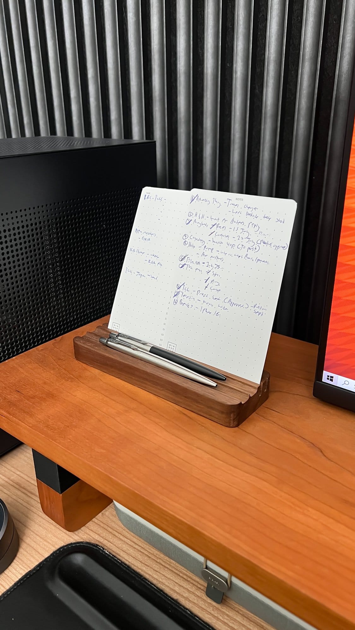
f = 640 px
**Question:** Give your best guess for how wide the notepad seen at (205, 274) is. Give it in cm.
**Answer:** 14.4

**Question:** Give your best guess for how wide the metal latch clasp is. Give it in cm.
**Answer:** 2.5

